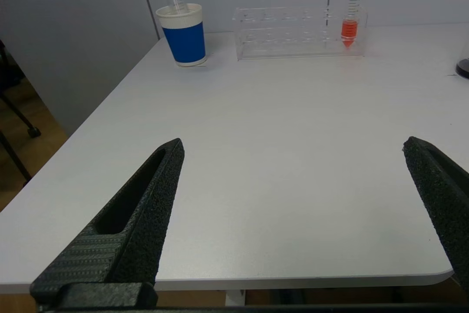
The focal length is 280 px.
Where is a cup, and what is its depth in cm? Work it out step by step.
Location: (180, 20)
Edges: (166, 37), (203, 33)
Size in pixels = sqrt((203 - 166)^2 + (37 - 33)^2) = 37 px
Real size ≈ 6.5 cm
Depth = focal length * real size / size in pixels = 280 * 6.5 / 37 = 49.2 cm
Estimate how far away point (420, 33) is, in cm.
60.5
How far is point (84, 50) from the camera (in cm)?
74.8
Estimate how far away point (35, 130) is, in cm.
176.5
